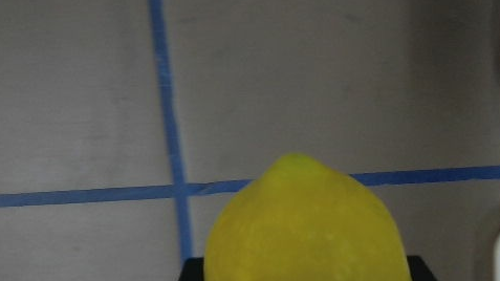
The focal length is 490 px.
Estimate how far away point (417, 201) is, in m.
0.35
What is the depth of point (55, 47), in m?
0.33
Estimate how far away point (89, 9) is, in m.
0.33
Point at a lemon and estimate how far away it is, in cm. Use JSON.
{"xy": [307, 273], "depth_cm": 12.7}
